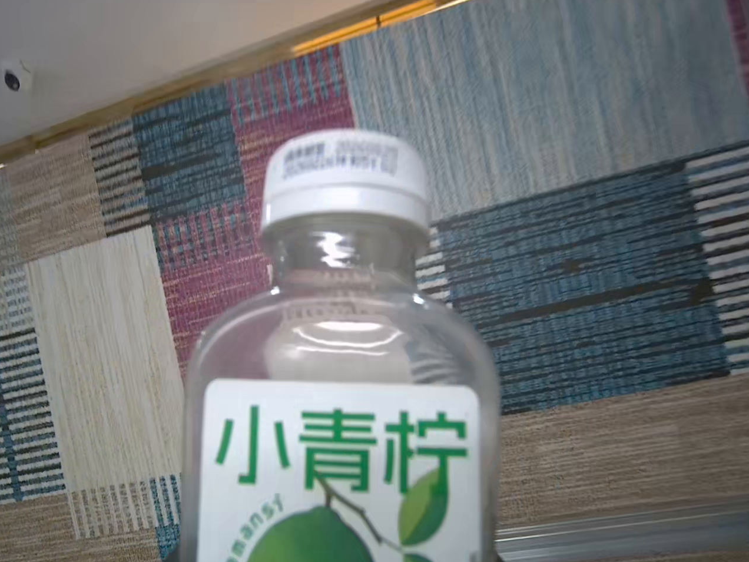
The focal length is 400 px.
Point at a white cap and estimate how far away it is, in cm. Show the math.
Position in the image: (353, 171)
Endpoints: (265, 180), (426, 180)
Apparent size = 426 - 265 = 161 px
Physical size ≈ 3.5 cm
Distance from the camera = focal length * physical size / apparent size = 400 * 3.5 / 161 = 8.7 cm
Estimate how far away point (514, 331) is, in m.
0.436
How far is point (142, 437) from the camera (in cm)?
51.2
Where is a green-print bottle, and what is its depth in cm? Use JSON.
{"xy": [345, 394], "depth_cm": 7.2}
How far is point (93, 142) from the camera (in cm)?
50.0
